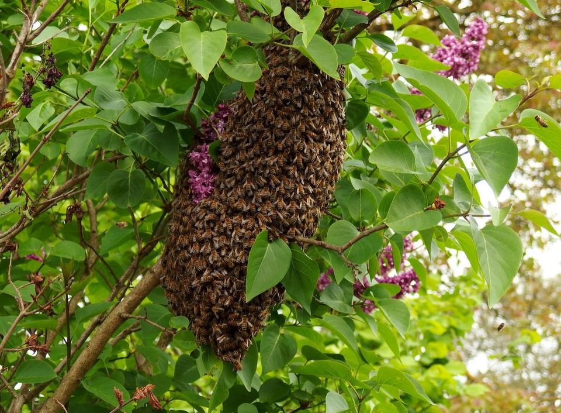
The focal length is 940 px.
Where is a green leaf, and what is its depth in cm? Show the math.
Location: (497, 257)
Endpoints: (494, 225), (498, 301)
Apparent size = √((498 - 494)² + (301 - 225)²) = 76 px
Real size ≈ 9.5 cm
Distance from the camera = focal length · real size / apparent size = 940 · 9.5 / 76 = 117.5 cm
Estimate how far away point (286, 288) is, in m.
1.274
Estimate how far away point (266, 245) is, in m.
1.224
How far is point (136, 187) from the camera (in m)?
1.434
